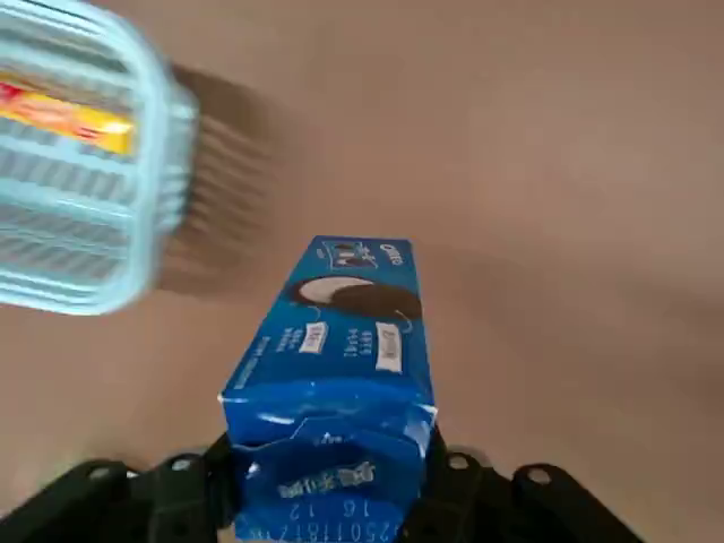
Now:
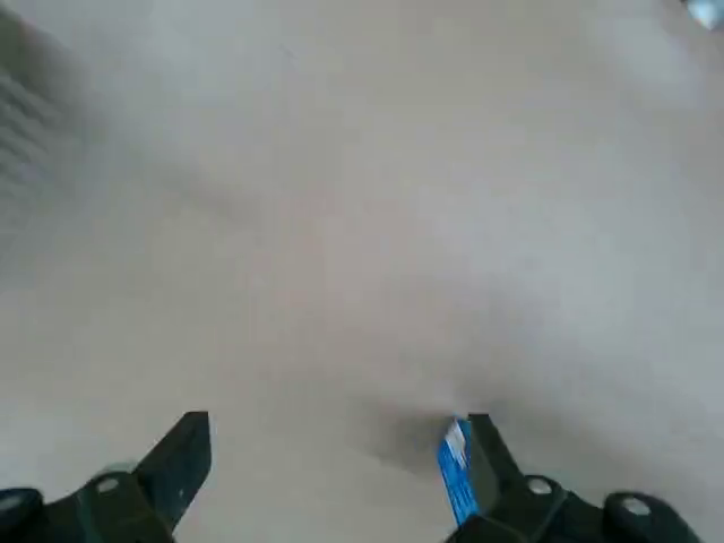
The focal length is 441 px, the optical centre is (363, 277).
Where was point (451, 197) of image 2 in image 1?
[578, 118]
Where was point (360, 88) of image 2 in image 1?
[485, 50]
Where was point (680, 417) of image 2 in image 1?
out of view
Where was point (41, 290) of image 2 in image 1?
[268, 289]
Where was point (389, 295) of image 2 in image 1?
[541, 216]
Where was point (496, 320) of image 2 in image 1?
[633, 212]
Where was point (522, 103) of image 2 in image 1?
[625, 17]
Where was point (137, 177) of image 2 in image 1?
[322, 178]
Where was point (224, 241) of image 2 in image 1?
[400, 210]
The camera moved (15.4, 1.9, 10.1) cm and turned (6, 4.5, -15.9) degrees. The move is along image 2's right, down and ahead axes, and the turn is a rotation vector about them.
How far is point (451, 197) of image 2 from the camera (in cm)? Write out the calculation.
Same point in image 1: (578, 118)
Lens distortion: small
Corrected for the turn = (578, 118) rotated by (-6, -4.5, 15.9) degrees = (559, 228)
Parallax in x = 559 - 451 = 108 px
Pixels from centre = 559 - 363 = 196 px
Depth = (focal length * move right - pixels from centre * move ahead) / parallax = (441 * 15.4 - 196 * 10.1) / 108 = (6791.4 - 1979.6) / 108 = 4811.8 / 108 = 44.6 cm
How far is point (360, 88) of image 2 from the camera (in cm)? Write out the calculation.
Same point in image 1: (485, 50)
Lens distortion: small
Corrected for the turn = (485, 50) rotated by (-6, -4.5, 15.9) degrees = (492, 143)
Parallax in x = 492 - 360 = 132 px
Pixels from centre = 492 - 363 = 129 px
Depth = (focal length * move right - pixels from centre * move ahead) / parallax = (441 * 15.4 - 129 * 10.1) / 132 = (6791.4 - 1302.9) / 132 = 5488.5 / 132 = 41.6 cm
